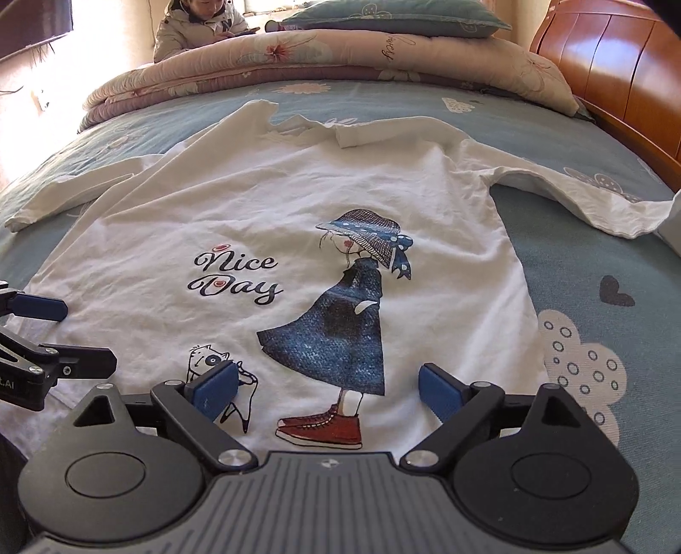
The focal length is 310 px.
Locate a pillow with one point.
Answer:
[392, 18]

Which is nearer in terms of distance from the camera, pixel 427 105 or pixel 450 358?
pixel 450 358

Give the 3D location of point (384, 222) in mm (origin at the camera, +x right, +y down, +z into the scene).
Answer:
(43, -54, 243)

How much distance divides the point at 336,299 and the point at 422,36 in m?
0.930

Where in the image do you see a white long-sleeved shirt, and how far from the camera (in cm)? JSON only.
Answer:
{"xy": [297, 204], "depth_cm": 26.9}

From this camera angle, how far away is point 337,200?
0.864ft

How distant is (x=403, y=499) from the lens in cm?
4.5

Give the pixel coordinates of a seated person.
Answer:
[196, 25]

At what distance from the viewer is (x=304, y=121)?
39.2 centimetres

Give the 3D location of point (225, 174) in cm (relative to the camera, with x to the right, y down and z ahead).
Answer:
(-11.9, -13.5, 33.4)

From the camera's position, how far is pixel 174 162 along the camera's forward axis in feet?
1.088

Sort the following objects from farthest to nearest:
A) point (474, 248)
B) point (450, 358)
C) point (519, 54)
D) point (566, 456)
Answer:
point (519, 54) > point (474, 248) > point (450, 358) > point (566, 456)

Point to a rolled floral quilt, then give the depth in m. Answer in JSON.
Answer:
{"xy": [297, 59], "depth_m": 0.747}

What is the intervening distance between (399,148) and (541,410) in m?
0.336

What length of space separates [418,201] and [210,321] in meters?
0.191

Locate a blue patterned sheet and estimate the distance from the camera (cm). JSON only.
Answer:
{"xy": [596, 307], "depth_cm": 17.1}

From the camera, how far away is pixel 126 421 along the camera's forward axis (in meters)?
0.059

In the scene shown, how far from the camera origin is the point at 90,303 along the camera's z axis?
0.209m

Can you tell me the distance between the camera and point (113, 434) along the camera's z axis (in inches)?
2.06

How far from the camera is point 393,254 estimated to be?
21.4cm

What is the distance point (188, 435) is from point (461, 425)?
6.4cm
